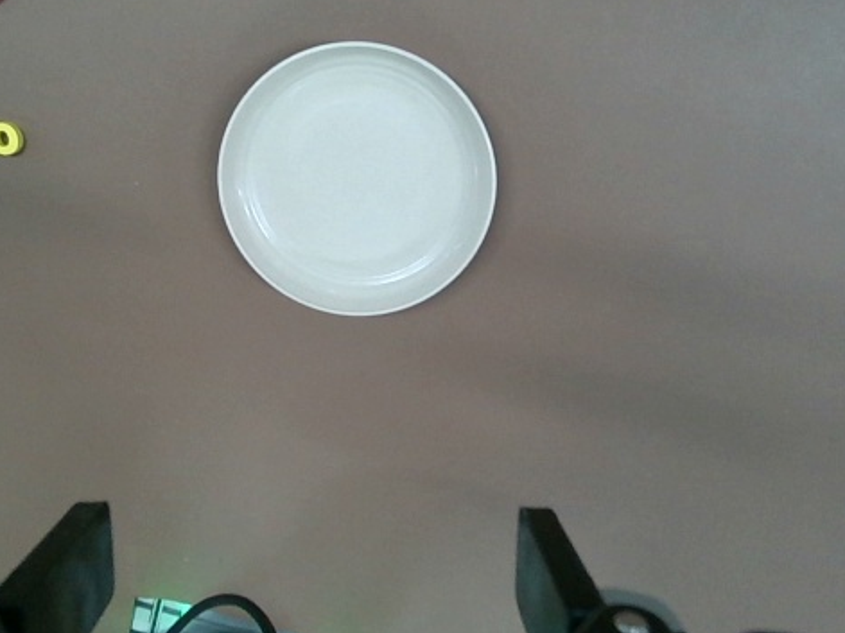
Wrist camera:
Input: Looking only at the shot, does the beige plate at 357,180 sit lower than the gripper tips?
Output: No.
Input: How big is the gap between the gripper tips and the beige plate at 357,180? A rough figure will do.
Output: 0.37 m from the fingertips.
